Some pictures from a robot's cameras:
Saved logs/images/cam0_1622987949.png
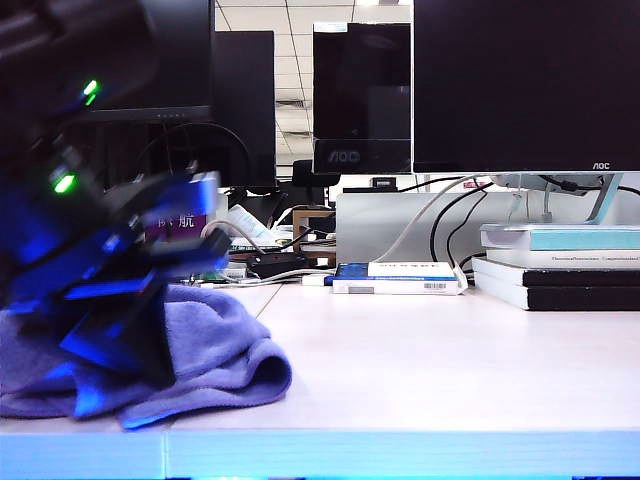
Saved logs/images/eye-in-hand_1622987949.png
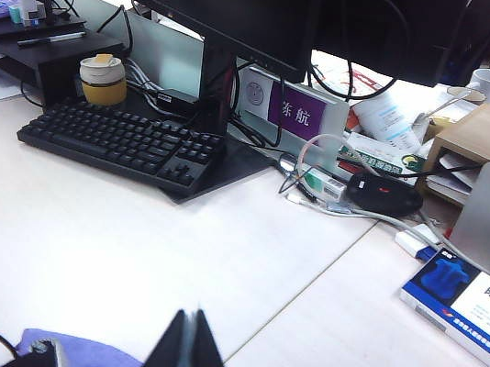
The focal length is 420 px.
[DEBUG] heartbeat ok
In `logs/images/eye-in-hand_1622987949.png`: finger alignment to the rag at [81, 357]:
Left by 13.5 cm, down by 29.3 cm
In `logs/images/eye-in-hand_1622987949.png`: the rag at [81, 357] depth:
39.9 cm
